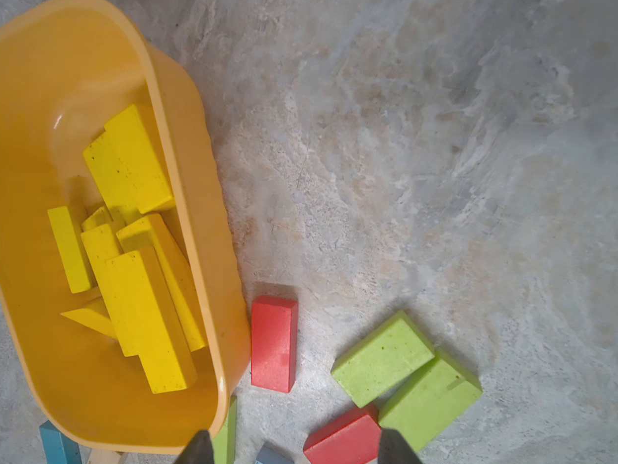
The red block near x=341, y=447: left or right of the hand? Right, judging by the image.
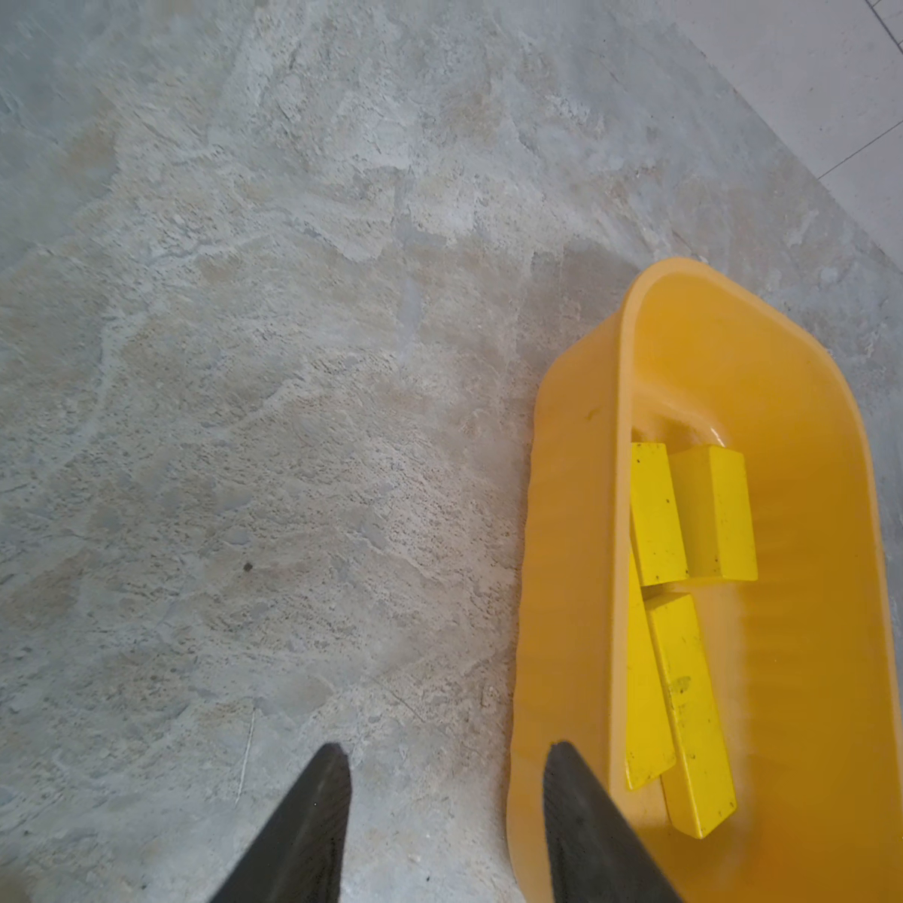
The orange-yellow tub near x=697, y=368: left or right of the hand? Right, judging by the image.
